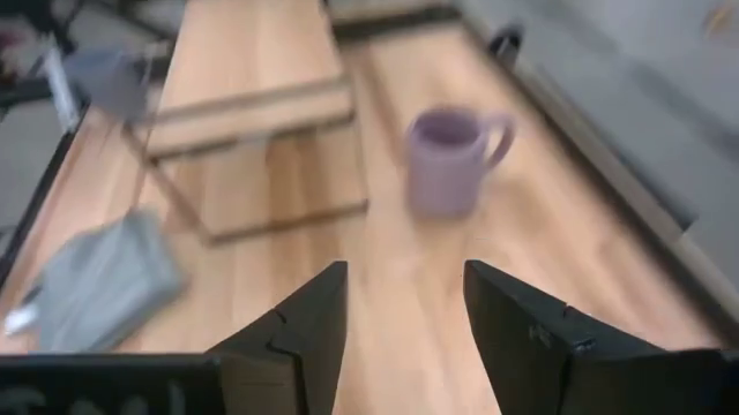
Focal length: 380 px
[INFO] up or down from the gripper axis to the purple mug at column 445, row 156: Down.
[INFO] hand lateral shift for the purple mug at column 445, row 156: Right by 0.065 metres.
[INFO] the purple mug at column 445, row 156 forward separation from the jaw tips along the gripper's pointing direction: 0.278 metres.
